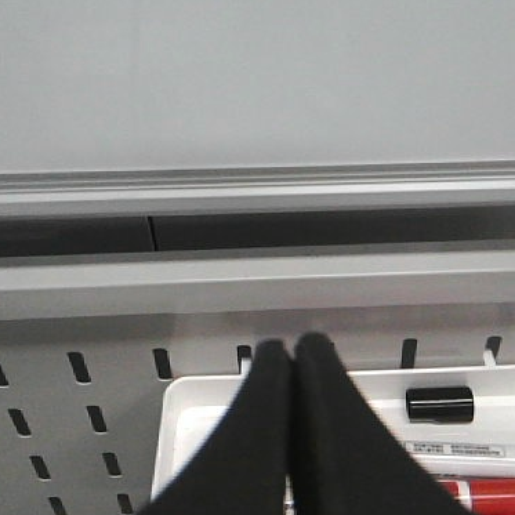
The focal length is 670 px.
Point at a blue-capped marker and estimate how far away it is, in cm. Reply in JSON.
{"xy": [494, 456], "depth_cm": 30.5}
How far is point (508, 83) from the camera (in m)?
0.234
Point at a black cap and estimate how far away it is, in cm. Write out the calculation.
Pixel: (441, 405)
Endpoints: (406, 407), (474, 403)
Size in pixels = sqrt((474 - 406)**2 + (407 - 403)**2) = 68 px
True size ~ 3.2 cm
Distance = focal length * true size / size in pixels = 670 * 3.2 / 68 = 31.5 cm
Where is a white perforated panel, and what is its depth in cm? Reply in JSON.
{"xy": [46, 425], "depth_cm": 35.5}
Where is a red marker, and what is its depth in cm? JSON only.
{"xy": [494, 494], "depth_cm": 29.0}
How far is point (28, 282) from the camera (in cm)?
28.1
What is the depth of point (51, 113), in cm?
23.4
